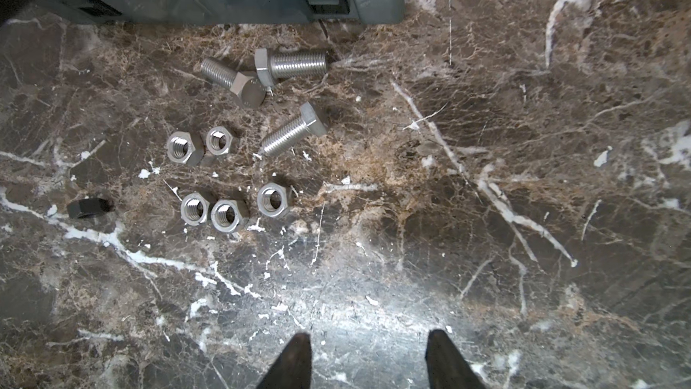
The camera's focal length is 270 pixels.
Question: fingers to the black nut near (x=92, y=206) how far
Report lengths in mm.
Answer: Close to 265 millimeters.

